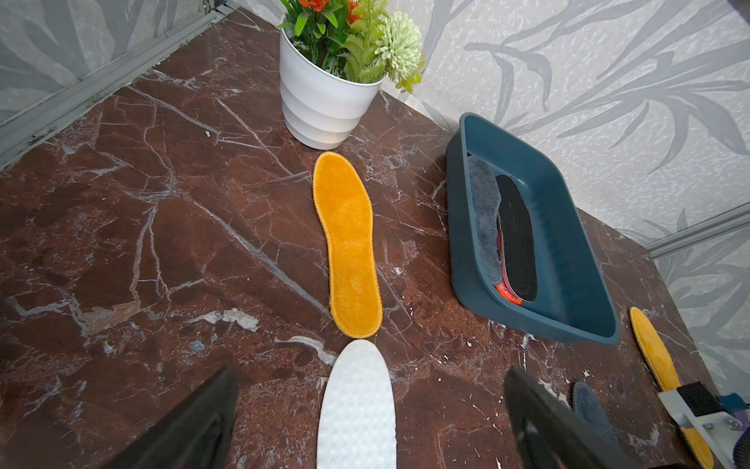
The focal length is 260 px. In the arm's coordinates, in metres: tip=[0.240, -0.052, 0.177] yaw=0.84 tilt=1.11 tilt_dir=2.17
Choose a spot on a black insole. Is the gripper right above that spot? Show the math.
Black insole: at (519, 261)
Spot straight below the gripper: (288, 402)
Error right in the picture ~ 0.307 m
Error up in the picture ~ 0.174 m
Picture right, in the arm's axes = (cos(yaw), sin(yaw)) = (cos(0.84), sin(0.84)) = (0.667, 0.745)
Picture up, in the arm's axes = (-sin(yaw), cos(yaw)) = (-0.745, 0.667)
Move = error right * picture right + error up * picture up = 0.307 * (0.667, 0.745) + 0.174 * (-0.745, 0.667) = (0.075, 0.345) m
Target = tip + move = (0.240, -0.052) + (0.075, 0.345) = (0.315, 0.293) m
Distance to move = sqrt(0.075**2 + 0.345**2) = 0.353 m
Lined up (within 0.02 m)? 0.353 >= 0.02, so no
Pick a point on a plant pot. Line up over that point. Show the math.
Plant pot: at (324, 103)
Spot straight below the gripper: (288, 402)
Error right in the picture ~ -0.021 m (measured in the arm's xy plane; from this camera angle, the point appears right of the landing spot)
Error up in the picture ~ 0.271 m
Picture right, in the arm's axes = (cos(yaw), sin(yaw)) = (cos(0.84), sin(0.84)) = (0.667, 0.745)
Picture up, in the arm's axes = (-sin(yaw), cos(yaw)) = (-0.745, 0.667)
Move = error right * picture right + error up * picture up = -0.021 * (0.667, 0.745) + 0.271 * (-0.745, 0.667) = (-0.216, 0.165) m
Target = tip + move = (0.240, -0.052) + (-0.216, 0.165) = (0.024, 0.113) m
Distance to move = sqrt((-0.216)**2 + 0.165**2) = 0.272 m
Lined up to begin with (within 0.02 m)? 0.272 >= 0.02, so no
